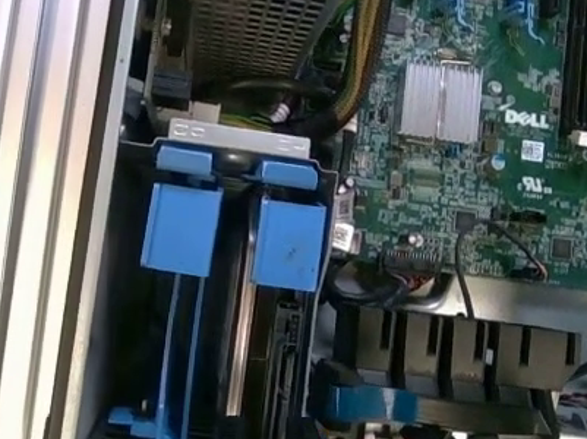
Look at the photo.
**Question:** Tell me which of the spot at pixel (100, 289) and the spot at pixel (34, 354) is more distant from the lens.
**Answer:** the spot at pixel (34, 354)

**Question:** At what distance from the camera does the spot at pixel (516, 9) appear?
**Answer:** ~33.7 cm

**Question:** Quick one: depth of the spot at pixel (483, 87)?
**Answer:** ~34.0 cm

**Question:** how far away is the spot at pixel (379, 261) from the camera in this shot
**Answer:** ~32.1 cm

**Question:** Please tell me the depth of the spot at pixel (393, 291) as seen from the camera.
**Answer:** ~31.2 cm

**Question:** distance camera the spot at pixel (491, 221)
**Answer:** ~33.1 cm

